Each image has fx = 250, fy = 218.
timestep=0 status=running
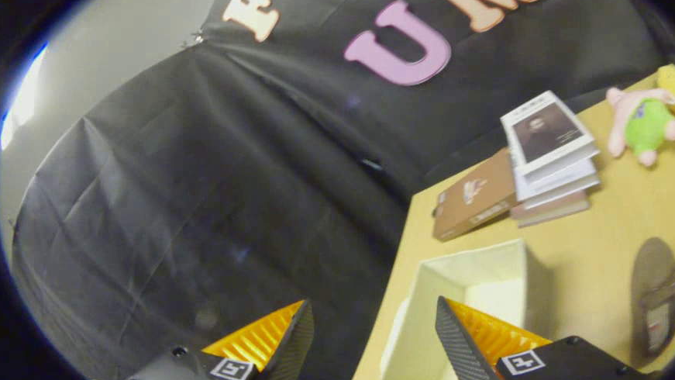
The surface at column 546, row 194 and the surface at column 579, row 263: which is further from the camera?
The surface at column 546, row 194.
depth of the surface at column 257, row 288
66.6 cm.
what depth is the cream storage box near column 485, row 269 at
35.7 cm.
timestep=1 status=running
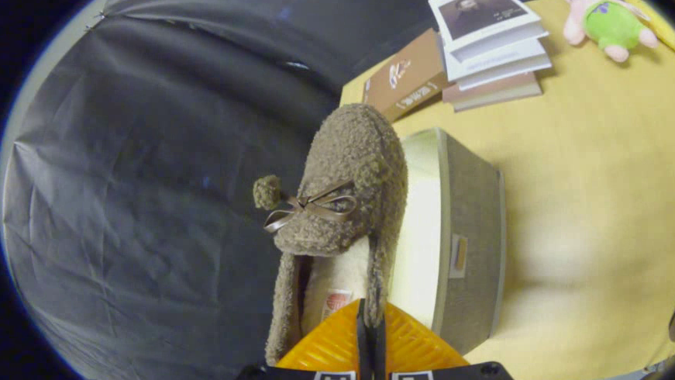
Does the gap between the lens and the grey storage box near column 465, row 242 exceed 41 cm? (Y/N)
N.
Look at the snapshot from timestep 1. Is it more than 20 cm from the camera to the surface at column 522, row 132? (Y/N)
Y.
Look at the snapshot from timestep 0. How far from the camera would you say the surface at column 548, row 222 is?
38.5 cm.
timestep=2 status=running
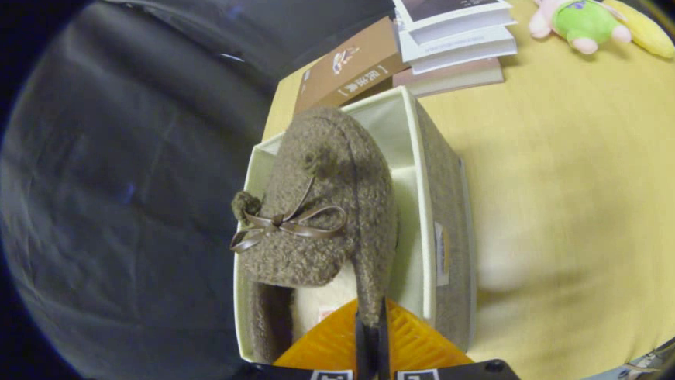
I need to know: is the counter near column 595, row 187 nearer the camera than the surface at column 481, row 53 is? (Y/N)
Y.
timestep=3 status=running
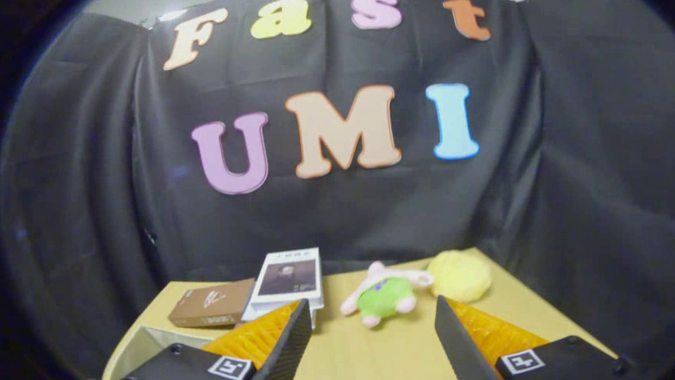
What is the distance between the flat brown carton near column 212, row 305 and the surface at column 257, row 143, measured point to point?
62.3 cm.
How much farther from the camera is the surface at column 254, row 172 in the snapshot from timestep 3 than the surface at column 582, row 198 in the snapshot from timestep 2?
71.4 cm.
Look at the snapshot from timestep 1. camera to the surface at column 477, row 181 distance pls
24.6 cm.
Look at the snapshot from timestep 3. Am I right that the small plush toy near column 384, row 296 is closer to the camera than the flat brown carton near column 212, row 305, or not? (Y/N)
Y.
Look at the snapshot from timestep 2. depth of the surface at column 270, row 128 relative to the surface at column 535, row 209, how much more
48.7 cm.
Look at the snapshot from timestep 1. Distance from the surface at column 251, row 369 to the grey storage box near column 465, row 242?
20.5 cm.
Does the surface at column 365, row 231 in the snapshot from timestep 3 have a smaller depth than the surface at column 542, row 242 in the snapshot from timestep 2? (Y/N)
N.
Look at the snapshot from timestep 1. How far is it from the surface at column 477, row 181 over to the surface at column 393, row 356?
23.1 cm.
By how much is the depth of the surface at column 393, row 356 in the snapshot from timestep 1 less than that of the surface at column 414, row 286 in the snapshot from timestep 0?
31.2 cm.
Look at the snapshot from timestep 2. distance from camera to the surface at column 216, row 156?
71.0 cm.
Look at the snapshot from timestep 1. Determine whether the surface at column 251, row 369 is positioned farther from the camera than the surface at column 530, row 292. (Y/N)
N.
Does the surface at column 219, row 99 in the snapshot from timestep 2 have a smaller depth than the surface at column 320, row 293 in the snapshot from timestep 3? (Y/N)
N.
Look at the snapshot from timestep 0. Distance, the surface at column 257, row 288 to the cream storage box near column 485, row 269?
60.6 cm.
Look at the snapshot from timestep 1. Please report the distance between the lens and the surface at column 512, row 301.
23.4 cm.
